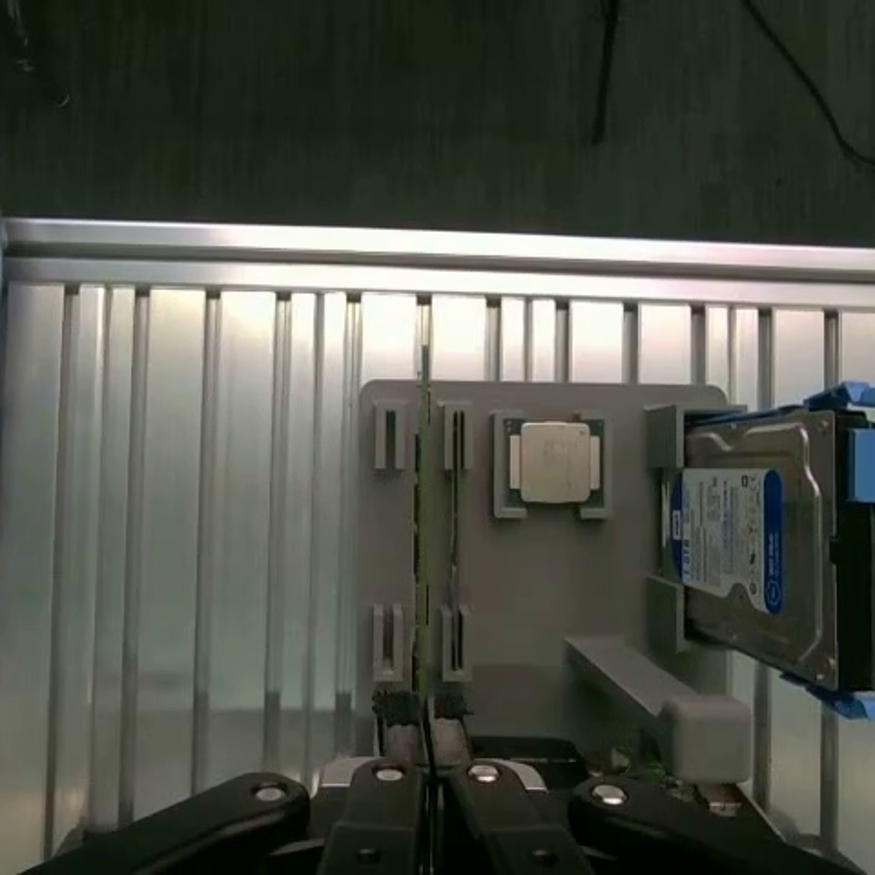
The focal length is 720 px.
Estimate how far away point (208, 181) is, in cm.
125.0
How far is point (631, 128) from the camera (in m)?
1.292
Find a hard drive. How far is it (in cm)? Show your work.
Position in the image: (777, 542)
Endpoints: (776, 667), (784, 411)
Apparent size = sqrt((784 - 776)**2 + (667 - 411)**2) = 256 px
Real size ~ 10.3 cm
Depth = focal length * real size / apparent size = 720 * 10.3 / 256 = 29.0 cm
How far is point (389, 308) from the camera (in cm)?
40.9
